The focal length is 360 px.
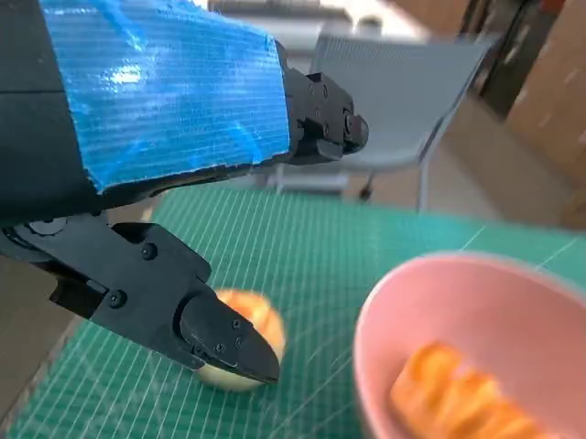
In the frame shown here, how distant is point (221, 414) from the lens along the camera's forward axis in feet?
0.83

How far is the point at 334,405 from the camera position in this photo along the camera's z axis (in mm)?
271

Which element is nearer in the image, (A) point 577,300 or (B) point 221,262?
(A) point 577,300

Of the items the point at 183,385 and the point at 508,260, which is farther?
the point at 508,260

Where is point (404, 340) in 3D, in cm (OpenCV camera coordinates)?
(8.6, 9.1, 27.2)

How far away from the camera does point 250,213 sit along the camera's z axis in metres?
0.43

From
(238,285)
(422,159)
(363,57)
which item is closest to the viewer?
(238,285)

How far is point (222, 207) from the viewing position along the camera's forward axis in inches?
17.21

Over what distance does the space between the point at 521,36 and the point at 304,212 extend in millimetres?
2454

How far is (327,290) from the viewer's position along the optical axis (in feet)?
1.17

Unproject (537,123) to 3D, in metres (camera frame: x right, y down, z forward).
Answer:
(1.352, -0.540, 1.960)

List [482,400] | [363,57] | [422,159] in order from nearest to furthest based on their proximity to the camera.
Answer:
[482,400]
[363,57]
[422,159]

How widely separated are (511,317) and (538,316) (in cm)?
1.8

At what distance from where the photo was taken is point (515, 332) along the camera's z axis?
0.28 metres

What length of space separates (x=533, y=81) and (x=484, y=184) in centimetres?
84.4

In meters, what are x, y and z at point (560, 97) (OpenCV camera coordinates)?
(1.380, -0.639, 1.824)

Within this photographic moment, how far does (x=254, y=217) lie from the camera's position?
43.0 cm

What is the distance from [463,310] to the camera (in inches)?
11.15

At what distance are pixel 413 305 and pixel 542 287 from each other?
0.09 meters

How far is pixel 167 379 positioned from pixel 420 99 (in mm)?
804

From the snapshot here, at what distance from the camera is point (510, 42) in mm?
2184

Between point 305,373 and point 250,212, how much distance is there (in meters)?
0.21
